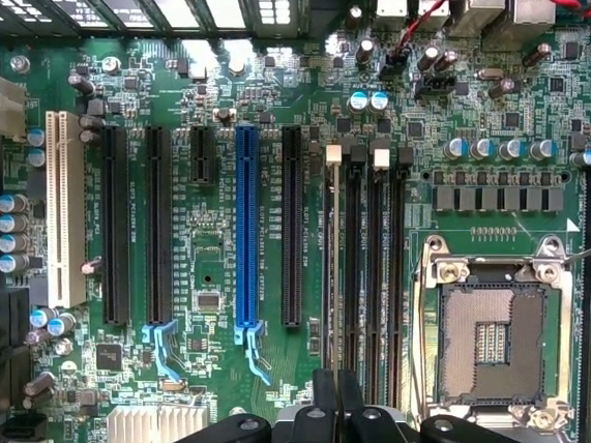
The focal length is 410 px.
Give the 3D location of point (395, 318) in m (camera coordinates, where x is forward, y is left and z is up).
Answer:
(0.191, -0.048, -0.046)

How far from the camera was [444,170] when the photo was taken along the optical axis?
0.191 m

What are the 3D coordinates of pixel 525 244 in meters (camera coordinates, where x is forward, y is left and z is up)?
(0.191, -0.110, -0.011)

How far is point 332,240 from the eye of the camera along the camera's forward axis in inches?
7.49

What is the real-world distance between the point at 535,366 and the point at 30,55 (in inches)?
11.03

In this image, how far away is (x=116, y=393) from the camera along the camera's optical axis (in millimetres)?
194

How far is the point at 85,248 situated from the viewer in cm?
19.1

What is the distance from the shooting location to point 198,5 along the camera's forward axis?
16.3 centimetres

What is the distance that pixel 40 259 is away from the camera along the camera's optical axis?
0.630 feet

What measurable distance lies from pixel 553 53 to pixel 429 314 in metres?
0.137

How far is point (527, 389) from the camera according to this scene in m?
0.190

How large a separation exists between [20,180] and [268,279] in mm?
126

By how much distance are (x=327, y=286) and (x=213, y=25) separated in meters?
0.128

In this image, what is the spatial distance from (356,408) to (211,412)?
0.363 feet

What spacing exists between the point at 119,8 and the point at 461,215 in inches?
6.87

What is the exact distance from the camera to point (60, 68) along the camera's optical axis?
0.192 meters

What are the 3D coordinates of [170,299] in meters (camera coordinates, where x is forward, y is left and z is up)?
(0.192, 0.059, -0.037)

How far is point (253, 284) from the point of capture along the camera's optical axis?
186 mm
